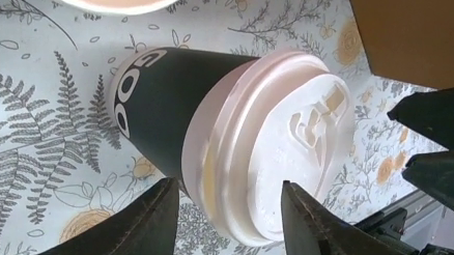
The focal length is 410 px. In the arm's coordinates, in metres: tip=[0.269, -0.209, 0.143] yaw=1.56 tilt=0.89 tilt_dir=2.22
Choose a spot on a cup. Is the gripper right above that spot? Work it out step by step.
Cup: at (235, 125)
Spot straight below the gripper: (212, 181)
Gap right in the picture ≈ 0.009 m
Gap up in the picture ≈ 0.022 m
Picture right, in the arm's axes = (cos(yaw), sin(yaw)) = (cos(1.56), sin(1.56)) = (0.011, 1.000)
Picture up, in the arm's axes = (-sin(yaw), cos(yaw)) = (-1.000, 0.011)
Move = gap right × picture right + gap up × picture up = 0.009 × (0.011, 1.000) + 0.022 × (-1.000, 0.011) = (-0.022, 0.009) m
Goal = tip + move = (0.269, -0.209) + (-0.022, 0.009) = (0.247, -0.200) m
Length of the move = √((-0.022)² + 0.009²) = 0.024 m
Lined up (within 0.02 m)? 0.024 ≥ 0.02, so no
